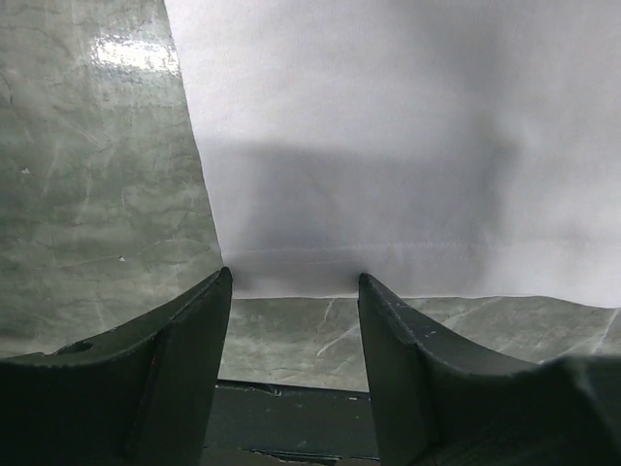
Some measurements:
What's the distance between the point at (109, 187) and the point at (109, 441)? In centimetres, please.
8.9 cm
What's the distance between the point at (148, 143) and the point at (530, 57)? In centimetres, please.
11.3 cm
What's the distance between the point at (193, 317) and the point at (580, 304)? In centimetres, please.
15.6 cm
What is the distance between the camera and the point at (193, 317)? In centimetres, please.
10.4 cm
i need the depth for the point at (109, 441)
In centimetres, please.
6.5 cm
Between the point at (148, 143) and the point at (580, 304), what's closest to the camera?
the point at (148, 143)
